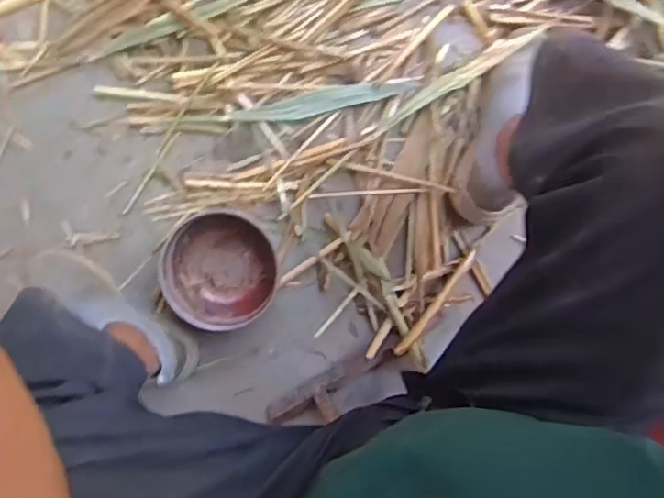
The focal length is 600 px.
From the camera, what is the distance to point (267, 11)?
836mm

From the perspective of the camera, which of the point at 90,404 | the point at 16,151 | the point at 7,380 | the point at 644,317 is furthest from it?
the point at 16,151

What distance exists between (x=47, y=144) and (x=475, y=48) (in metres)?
0.612

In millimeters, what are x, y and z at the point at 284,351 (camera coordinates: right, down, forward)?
(-72, 157, 906)

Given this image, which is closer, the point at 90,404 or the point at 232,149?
the point at 90,404

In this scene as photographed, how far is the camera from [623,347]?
45.3 cm

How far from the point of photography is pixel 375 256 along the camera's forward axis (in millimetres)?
887

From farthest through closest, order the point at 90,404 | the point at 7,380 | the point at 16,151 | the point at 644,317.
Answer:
the point at 16,151 > the point at 90,404 > the point at 644,317 > the point at 7,380

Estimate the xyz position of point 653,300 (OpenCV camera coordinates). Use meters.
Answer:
(0.224, 0.037, 0.436)

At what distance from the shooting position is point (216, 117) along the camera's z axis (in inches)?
33.07

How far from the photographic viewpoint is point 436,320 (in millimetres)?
877

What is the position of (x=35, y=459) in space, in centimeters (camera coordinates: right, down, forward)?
(-18.7, 13.3, 36.1)

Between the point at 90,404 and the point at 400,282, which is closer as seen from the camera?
the point at 90,404

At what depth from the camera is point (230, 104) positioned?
0.845m

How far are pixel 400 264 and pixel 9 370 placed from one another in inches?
23.88

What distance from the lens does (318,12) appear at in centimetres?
83.9

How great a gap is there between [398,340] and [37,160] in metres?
0.574

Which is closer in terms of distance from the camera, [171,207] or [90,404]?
[90,404]

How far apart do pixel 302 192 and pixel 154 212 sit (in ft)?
0.707

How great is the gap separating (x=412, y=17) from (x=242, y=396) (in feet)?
1.976

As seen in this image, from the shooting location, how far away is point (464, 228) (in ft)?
2.953

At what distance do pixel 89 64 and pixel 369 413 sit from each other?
613 mm

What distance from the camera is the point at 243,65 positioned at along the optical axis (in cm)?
83.1
